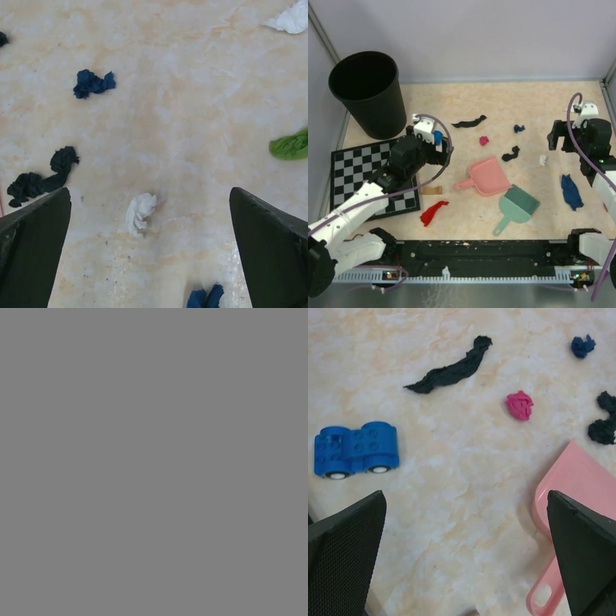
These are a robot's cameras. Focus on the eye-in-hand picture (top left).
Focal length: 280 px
Query: Determine how far the end effector tips are from the white scrap located at [140, 212]. Round it.
Result: Something like 14 cm.
